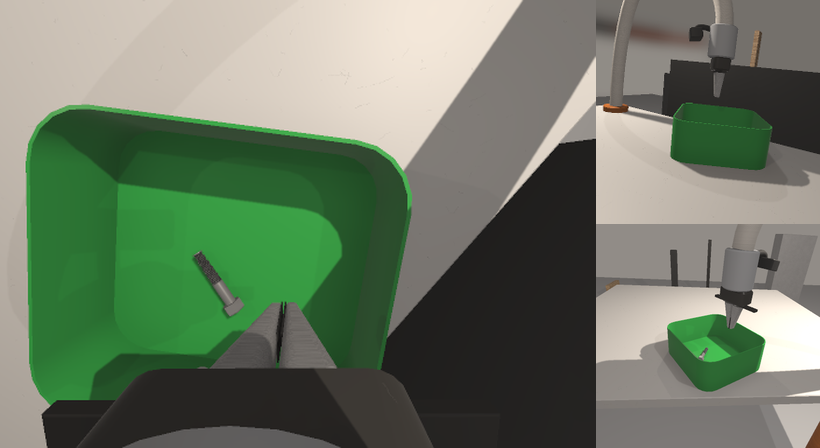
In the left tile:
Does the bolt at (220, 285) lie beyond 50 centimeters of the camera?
no

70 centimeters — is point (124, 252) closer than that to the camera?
yes

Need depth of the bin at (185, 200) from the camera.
Approximately 26.2 centimeters.

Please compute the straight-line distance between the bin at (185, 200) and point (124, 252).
roughly 7.7 centimeters

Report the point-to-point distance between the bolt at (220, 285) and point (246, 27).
Looks like 21.7 centimeters.

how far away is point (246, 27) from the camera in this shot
That's 24.0 centimeters.

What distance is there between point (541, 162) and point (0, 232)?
They're about 48.7 centimeters apart.

